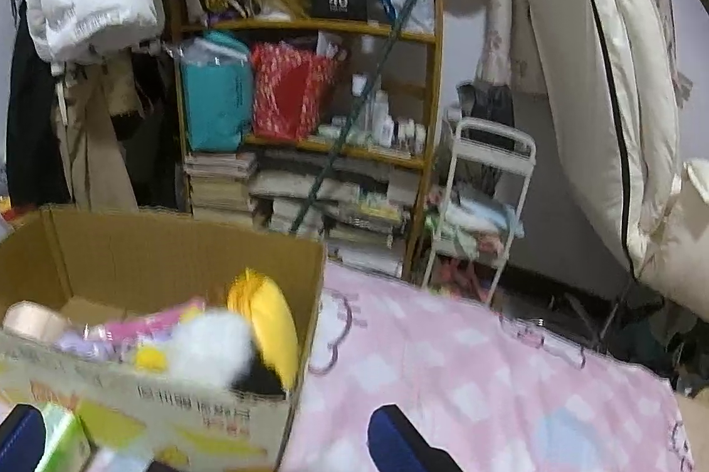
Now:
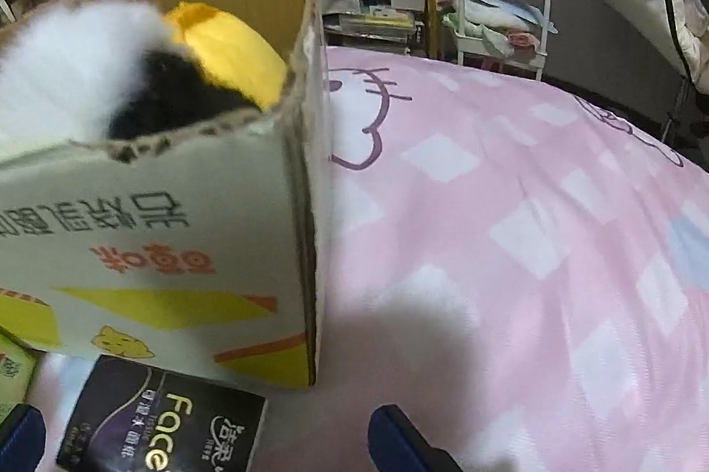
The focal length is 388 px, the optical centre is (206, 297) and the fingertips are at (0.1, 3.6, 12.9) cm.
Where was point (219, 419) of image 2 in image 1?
out of view
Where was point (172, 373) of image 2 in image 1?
out of view
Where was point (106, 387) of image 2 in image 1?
out of view
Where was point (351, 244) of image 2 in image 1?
[304, 419]
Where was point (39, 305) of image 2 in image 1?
[141, 427]
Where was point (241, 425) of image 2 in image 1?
out of view
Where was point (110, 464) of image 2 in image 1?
out of view
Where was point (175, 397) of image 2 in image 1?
out of view
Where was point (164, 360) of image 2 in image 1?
[194, 468]
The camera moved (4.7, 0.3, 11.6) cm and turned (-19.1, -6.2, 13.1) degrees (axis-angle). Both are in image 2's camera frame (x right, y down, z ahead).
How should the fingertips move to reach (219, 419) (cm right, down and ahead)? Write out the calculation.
In image 1: out of view, so can't triangulate
Estimated depth ≈ 12.0 cm
Right of the camera = (x - centre x) × depth / focal length = (219 - 206) × 12.0 / 388 = 0.4 cm
Down from the camera = (y - centre y) × depth / focal length = (419 - 297) × 12.0 / 388 = 3.8 cm
Offset = (right, down, depth) - fingertips = (0.4, 3.8, 12.0) - (0.1, 3.6, 12.9) = (0.3, 0.2, -0.9) cm
Is that point where the fingertips would close? yes
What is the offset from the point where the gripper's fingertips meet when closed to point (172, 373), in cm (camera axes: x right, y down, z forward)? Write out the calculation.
In image 1: out of view, so can't triangulate
Estimated depth ≈ 13.3 cm
Right of the camera = (x - centre x) × depth / focal length = (172 - 206) × 13.3 / 388 = -1.2 cm
Down from the camera = (y - centre y) × depth / focal length = (373 - 297) × 13.3 / 388 = 2.6 cm
Offset = (right, down, depth) - fingertips = (-1.2, 2.6, 13.3) - (0.1, 3.6, 12.9) = (-1.3, -1.0, 0.4) cm
Is that point where the fingertips would close? maybe
